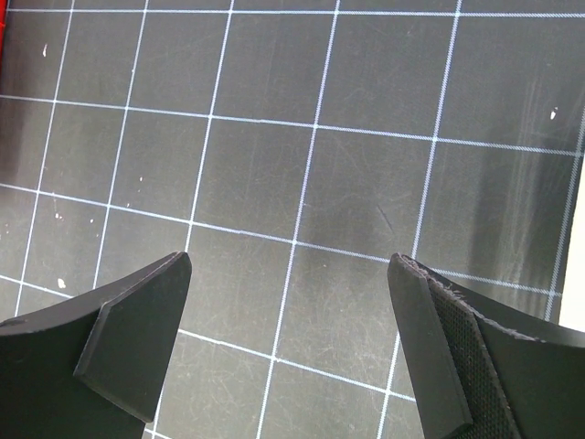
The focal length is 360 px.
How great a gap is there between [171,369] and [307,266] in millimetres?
176

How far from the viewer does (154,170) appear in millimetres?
373

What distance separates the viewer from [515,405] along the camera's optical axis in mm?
66

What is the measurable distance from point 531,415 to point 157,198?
1.188 ft

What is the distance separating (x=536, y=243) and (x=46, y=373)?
314 mm

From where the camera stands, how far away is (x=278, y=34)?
0.342 meters

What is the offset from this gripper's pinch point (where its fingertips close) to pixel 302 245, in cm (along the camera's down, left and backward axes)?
(0.6, -1.0, -17.7)

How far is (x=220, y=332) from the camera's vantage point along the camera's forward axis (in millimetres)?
344

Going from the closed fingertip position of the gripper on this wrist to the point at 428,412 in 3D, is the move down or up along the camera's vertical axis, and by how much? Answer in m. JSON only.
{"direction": "down", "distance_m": 0.040}

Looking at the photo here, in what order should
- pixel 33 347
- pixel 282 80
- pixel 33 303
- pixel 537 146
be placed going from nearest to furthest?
pixel 33 347
pixel 537 146
pixel 282 80
pixel 33 303

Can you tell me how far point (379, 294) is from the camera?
0.305 meters

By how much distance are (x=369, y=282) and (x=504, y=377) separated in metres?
0.241

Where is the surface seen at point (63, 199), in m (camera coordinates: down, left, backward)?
(-0.022, 0.263, -0.405)

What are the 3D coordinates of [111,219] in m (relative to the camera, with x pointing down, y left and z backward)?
(0.000, 0.198, -0.386)

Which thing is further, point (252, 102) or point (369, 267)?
point (252, 102)

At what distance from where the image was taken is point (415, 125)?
304mm

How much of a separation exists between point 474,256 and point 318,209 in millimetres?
135

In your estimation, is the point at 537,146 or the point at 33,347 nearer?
the point at 33,347

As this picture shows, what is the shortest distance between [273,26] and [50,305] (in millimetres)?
387

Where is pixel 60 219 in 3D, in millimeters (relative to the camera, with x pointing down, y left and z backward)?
(1, 266, -405)

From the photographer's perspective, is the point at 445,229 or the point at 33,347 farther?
the point at 445,229

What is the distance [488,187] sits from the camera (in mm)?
286

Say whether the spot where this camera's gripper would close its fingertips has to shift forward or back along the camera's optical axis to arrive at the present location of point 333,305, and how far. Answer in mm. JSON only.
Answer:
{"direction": "forward", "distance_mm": 167}

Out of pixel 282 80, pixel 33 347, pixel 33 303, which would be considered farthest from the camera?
pixel 33 303

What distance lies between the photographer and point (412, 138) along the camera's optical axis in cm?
30.4

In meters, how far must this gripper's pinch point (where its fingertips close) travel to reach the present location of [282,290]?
0.186

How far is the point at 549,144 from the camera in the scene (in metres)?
0.276
